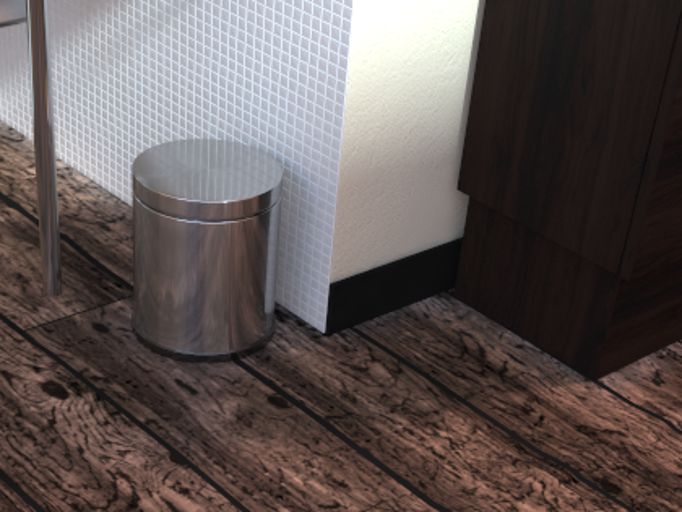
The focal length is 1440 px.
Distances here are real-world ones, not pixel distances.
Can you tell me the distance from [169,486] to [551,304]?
68cm

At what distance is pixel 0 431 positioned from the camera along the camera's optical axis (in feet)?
6.58

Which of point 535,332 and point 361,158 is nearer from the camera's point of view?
point 361,158

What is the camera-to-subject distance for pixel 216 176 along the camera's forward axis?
6.90ft

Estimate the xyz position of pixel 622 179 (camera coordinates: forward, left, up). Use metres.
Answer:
(2.03, -0.40, 0.11)

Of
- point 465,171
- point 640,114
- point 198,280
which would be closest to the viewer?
point 640,114

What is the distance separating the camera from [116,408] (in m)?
2.07

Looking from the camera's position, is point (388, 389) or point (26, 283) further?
point (26, 283)

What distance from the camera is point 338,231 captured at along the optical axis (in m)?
2.19

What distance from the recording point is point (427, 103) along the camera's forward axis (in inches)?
85.9

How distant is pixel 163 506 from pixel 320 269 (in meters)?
0.51

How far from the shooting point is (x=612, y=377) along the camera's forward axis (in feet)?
7.32

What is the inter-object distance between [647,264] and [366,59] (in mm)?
503

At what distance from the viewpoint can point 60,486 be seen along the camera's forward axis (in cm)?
191

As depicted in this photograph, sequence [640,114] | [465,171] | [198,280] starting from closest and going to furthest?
1. [640,114]
2. [198,280]
3. [465,171]

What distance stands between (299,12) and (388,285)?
0.48 m

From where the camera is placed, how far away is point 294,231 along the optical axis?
2257 millimetres

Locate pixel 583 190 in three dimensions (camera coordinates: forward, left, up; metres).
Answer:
(2.10, -0.35, 0.09)

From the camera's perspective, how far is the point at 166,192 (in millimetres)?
2046

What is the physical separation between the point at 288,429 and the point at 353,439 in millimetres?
94

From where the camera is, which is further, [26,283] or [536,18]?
[26,283]

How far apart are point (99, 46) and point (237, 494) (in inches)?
37.3

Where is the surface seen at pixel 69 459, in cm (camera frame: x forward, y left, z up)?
(196, 37, -28)
